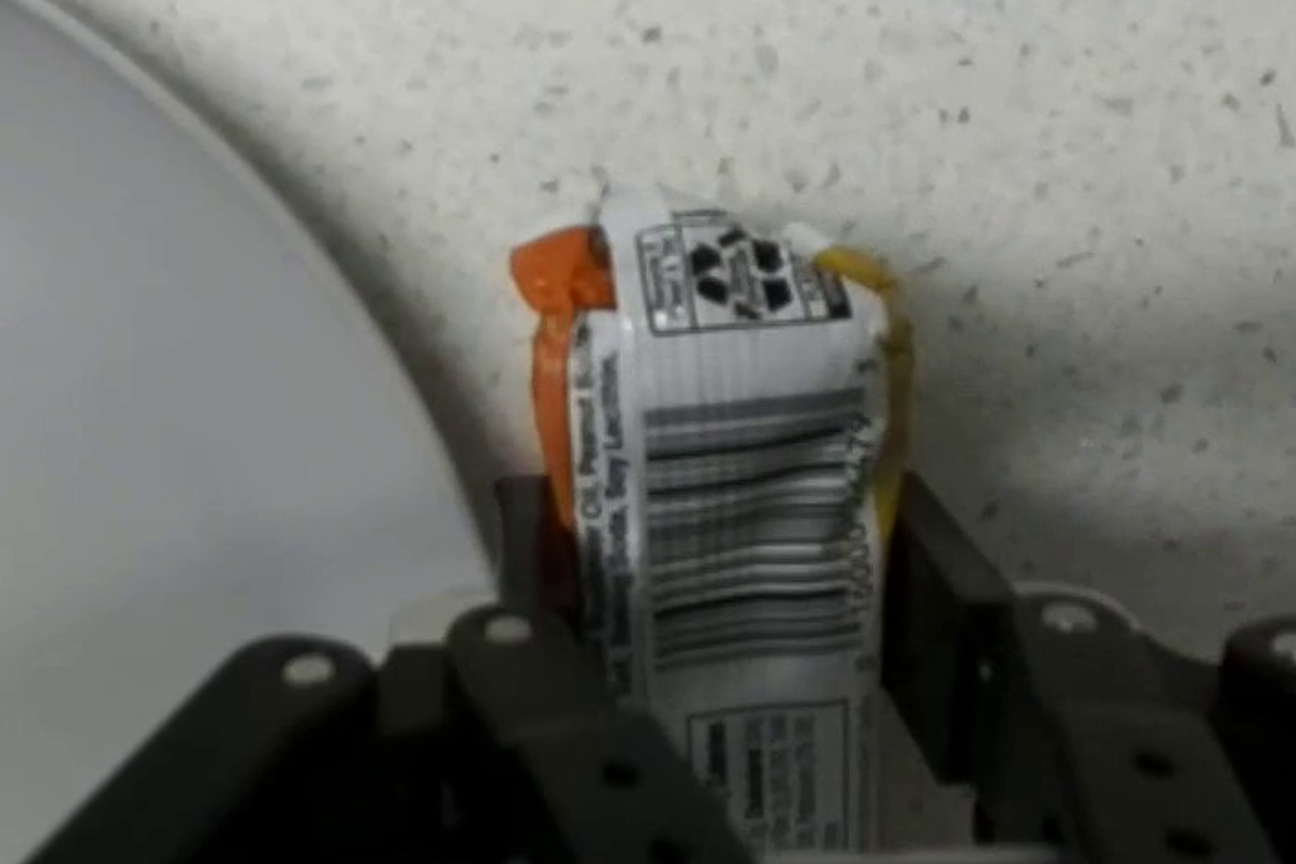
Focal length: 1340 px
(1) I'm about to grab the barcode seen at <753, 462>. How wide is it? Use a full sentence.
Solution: The physical width of the barcode seen at <753, 462> comes out to 2.4 cm.
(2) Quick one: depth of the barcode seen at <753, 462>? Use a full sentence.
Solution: Seen from the camera, the barcode seen at <753, 462> lies at a depth of 14.7 cm.
